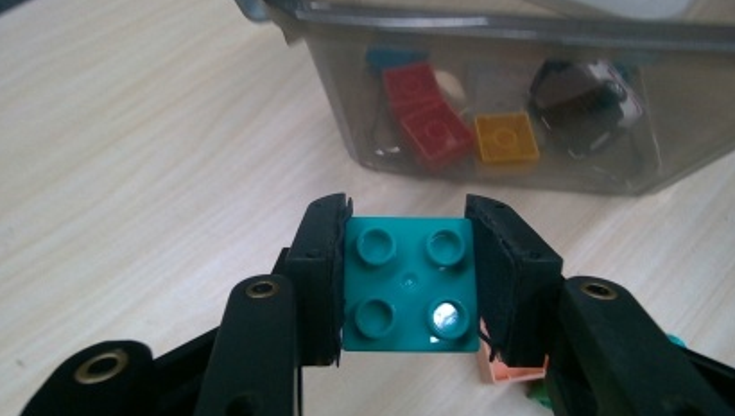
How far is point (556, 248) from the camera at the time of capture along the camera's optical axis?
0.721 ft

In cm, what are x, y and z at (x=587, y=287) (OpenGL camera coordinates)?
(4.1, -1.5, -7.2)

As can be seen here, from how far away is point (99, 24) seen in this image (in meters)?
0.328

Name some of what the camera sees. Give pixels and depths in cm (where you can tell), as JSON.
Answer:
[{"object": "teal four-stud brick", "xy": [409, 284], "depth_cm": 9.6}, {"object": "dark toy", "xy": [585, 92]}, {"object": "orange brick", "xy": [506, 137]}]

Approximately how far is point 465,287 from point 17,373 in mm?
254

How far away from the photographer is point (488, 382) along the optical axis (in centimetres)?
17.7

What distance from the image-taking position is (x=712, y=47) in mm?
112

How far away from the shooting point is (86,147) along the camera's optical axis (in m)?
0.273

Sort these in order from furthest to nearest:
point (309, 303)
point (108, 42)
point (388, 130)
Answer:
1. point (108, 42)
2. point (388, 130)
3. point (309, 303)

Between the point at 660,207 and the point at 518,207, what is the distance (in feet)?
0.271

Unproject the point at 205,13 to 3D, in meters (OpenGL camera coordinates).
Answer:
(-0.135, 0.162, -0.325)

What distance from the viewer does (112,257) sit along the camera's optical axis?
0.236 meters

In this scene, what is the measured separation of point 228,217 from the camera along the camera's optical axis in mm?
243

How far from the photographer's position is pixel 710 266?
0.210 m

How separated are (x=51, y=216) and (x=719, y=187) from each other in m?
0.416

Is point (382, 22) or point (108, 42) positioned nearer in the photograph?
point (382, 22)

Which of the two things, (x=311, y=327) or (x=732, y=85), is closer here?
(x=311, y=327)
